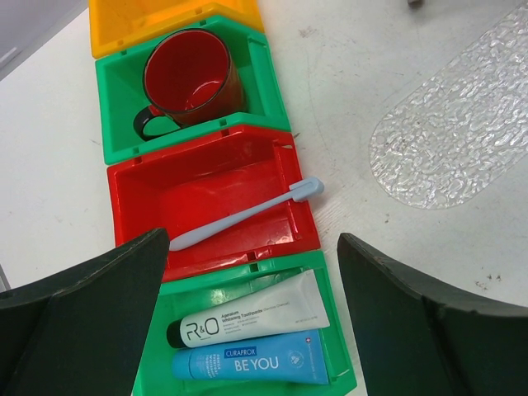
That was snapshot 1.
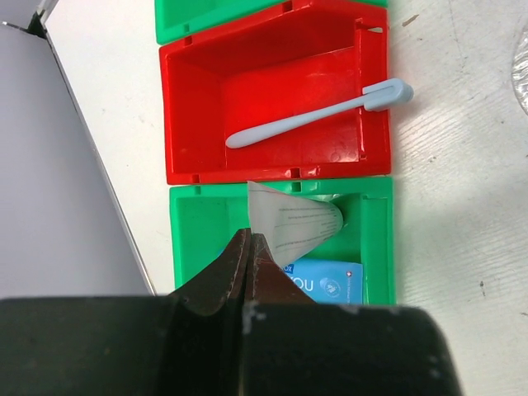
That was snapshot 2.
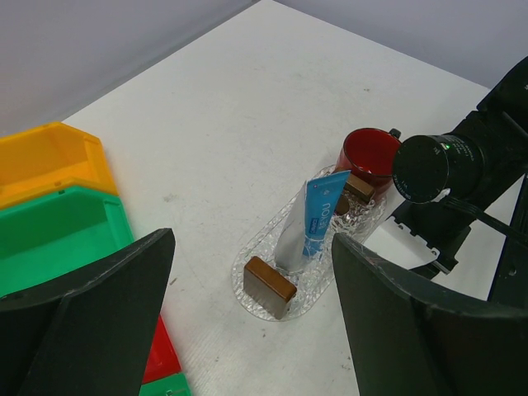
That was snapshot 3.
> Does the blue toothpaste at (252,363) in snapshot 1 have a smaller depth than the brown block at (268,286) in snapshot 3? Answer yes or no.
Yes
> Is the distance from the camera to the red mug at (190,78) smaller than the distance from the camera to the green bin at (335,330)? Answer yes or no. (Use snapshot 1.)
No
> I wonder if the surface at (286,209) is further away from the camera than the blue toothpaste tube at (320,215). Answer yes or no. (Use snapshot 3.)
Yes
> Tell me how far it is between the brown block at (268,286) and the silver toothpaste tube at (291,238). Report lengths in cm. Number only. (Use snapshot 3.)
6.1
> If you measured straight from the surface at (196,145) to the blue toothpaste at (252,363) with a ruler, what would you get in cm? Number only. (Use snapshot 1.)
20.1
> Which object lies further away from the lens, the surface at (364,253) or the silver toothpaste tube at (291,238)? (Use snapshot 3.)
silver toothpaste tube at (291,238)
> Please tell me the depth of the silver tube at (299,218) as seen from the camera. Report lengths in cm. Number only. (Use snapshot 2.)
19.5
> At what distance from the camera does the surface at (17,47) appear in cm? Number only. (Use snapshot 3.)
48.1
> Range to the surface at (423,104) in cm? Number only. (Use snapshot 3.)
64.3
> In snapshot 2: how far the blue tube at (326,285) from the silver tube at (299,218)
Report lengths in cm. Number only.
8.7
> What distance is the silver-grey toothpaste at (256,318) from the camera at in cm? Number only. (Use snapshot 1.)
28.9
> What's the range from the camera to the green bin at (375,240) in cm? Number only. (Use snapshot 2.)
23.7
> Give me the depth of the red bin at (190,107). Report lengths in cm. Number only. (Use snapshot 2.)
29.8
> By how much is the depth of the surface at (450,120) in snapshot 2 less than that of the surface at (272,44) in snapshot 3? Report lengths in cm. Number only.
48.9
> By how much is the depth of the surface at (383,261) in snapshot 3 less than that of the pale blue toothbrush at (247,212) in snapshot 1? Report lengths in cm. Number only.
21.1
